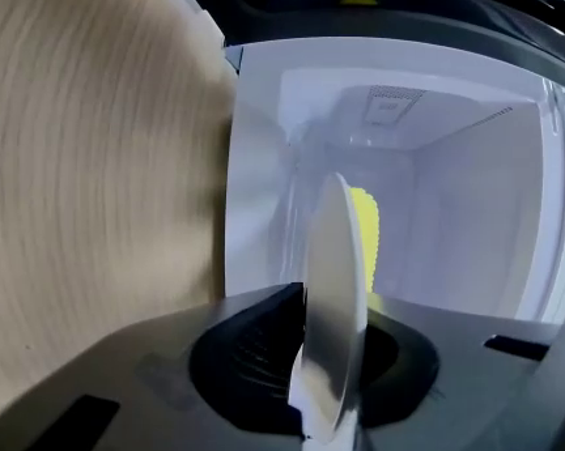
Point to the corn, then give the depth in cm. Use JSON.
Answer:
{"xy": [368, 232], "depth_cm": 12.2}

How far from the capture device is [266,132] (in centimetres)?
10.2

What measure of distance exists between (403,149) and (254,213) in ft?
0.938

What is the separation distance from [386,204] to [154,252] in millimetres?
314

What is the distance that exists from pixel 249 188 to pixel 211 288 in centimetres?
7.9

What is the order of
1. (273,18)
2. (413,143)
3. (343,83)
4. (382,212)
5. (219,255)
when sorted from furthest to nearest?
1. (382,212)
2. (413,143)
3. (219,255)
4. (343,83)
5. (273,18)

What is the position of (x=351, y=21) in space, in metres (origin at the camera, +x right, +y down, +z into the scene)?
(0.030, -0.091, 0.056)

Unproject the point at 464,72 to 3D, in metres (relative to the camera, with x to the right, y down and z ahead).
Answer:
(0.097, -0.077, 0.058)

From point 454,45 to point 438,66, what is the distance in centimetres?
1.4

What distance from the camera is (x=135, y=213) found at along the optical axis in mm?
77

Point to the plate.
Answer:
[330, 311]

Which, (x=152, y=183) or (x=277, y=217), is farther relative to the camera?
(x=277, y=217)

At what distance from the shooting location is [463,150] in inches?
5.92

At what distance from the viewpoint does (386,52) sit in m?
0.067

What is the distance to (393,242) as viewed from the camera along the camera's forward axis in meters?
0.309

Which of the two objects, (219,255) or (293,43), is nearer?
(293,43)

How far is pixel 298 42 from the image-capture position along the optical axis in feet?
0.253

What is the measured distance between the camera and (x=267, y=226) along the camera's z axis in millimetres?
115

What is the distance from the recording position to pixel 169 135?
85 millimetres
